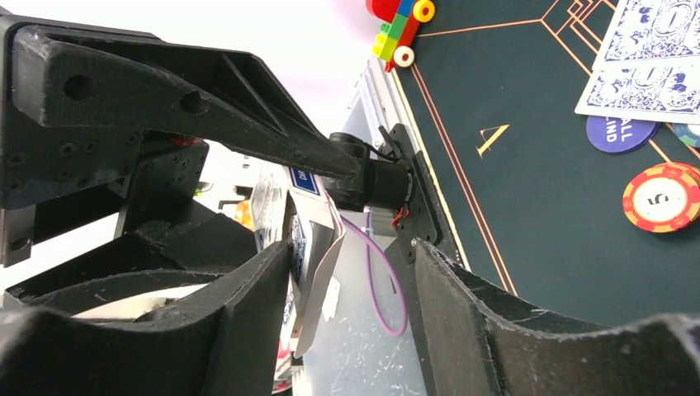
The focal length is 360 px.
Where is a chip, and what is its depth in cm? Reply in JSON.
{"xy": [662, 193], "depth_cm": 21.5}
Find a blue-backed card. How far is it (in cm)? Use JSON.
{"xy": [650, 92], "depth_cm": 23.5}
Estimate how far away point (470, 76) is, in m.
0.410
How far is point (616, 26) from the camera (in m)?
0.266
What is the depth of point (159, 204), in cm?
18.3
